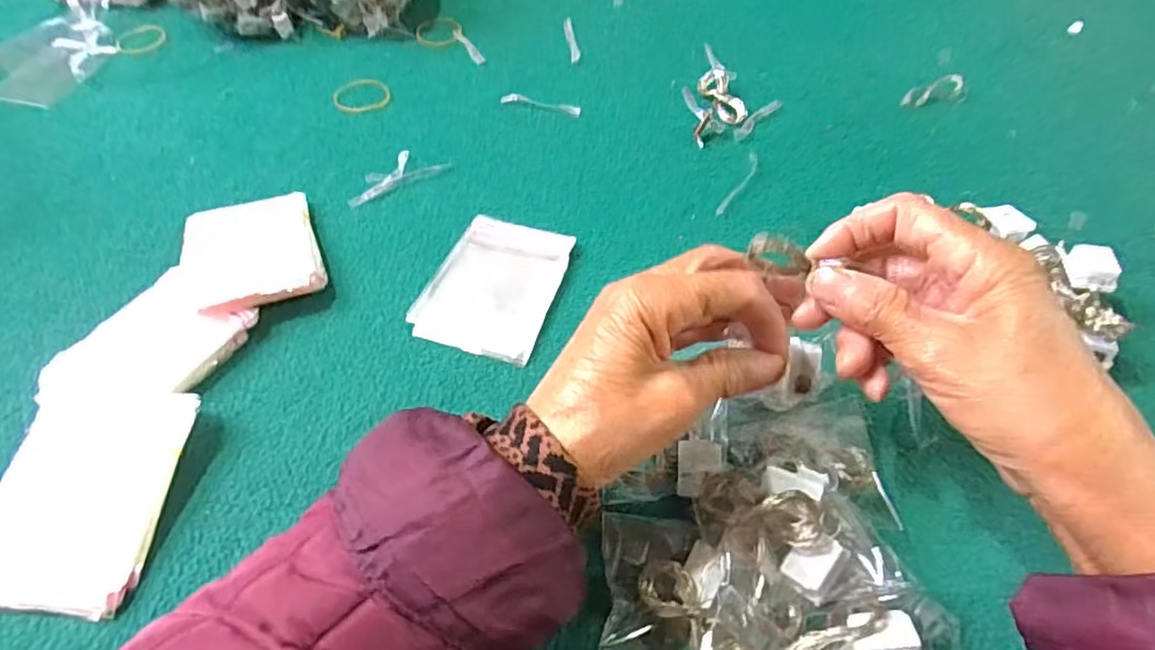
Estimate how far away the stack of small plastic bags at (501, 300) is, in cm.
38.7
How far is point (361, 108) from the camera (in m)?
0.508
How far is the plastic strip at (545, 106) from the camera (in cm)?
48.9
